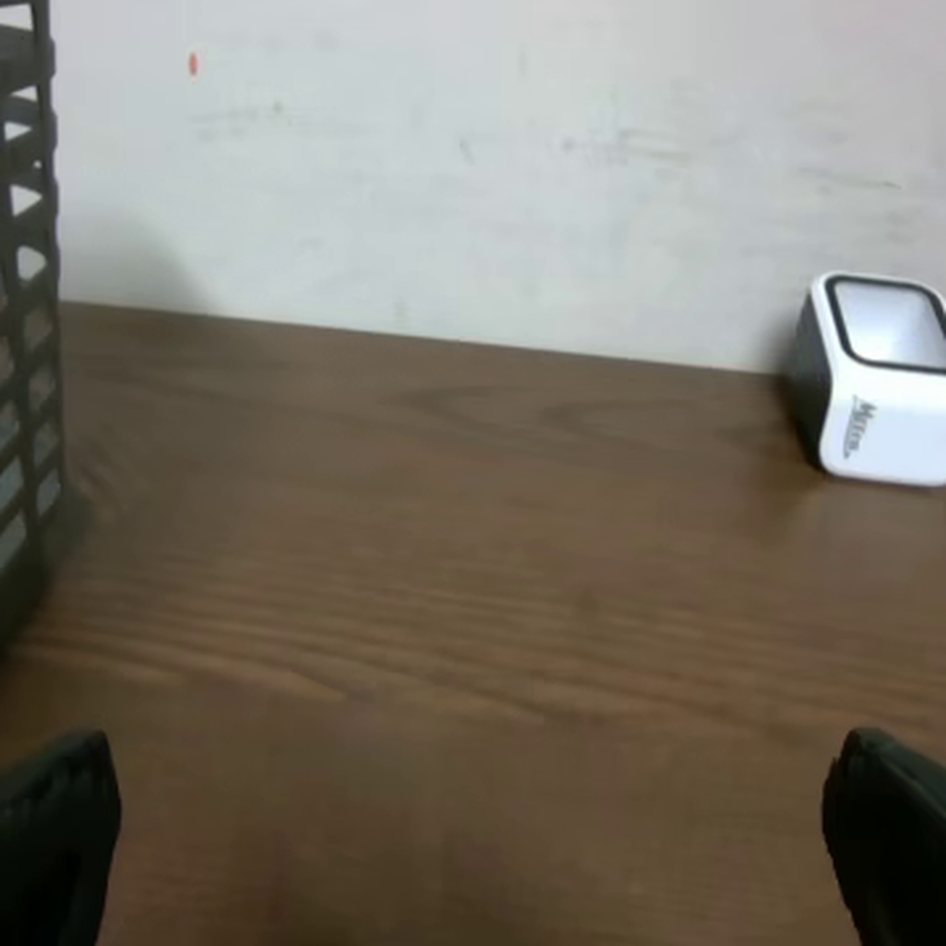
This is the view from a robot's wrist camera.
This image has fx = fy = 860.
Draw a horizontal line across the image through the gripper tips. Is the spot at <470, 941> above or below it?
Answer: below
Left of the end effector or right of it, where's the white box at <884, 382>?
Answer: right
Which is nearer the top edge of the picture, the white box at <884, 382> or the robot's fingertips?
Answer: the white box at <884, 382>
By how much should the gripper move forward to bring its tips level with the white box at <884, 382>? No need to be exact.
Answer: 15in
